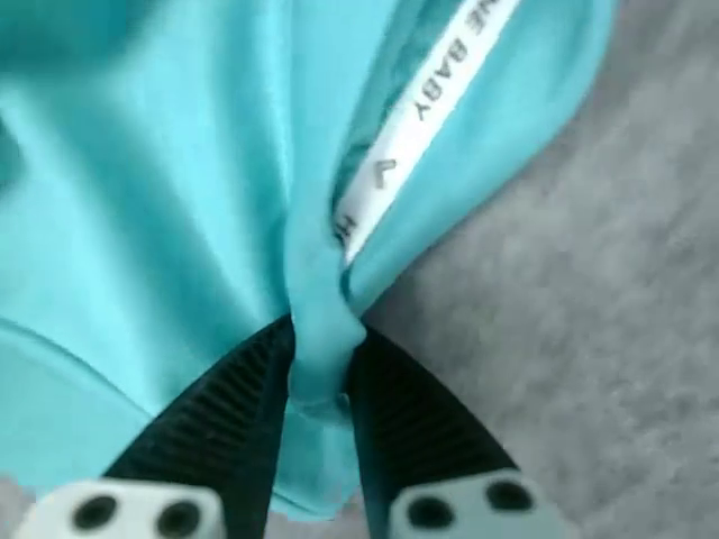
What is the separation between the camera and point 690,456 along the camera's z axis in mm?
131

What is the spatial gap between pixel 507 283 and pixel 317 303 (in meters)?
0.041

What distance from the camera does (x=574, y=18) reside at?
7.9cm

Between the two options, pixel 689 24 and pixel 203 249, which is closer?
pixel 689 24

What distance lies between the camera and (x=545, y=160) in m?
0.094

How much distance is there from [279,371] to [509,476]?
0.168ft

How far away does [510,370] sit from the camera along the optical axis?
4.76 inches

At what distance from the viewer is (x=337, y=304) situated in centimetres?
10.9

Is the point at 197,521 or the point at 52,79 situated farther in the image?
the point at 52,79

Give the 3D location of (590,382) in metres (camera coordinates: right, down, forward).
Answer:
(0.056, 0.028, 0.121)

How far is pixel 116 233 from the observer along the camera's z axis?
0.366 feet

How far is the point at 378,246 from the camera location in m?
0.102

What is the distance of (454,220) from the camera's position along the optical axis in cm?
9.9

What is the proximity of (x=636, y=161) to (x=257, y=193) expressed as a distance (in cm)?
7.2

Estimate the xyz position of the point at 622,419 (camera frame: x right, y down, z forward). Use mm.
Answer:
(66, 38, 126)

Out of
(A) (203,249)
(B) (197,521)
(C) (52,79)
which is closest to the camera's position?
(B) (197,521)

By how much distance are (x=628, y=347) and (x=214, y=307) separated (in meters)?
0.096

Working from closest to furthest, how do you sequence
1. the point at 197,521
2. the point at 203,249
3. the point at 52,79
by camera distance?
the point at 197,521, the point at 52,79, the point at 203,249

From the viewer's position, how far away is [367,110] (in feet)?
0.301

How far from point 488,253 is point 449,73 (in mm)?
37

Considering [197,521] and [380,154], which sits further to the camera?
[380,154]

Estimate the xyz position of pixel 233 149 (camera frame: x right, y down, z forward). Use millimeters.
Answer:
(-23, -22, 100)

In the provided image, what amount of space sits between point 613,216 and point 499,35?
0.137 feet
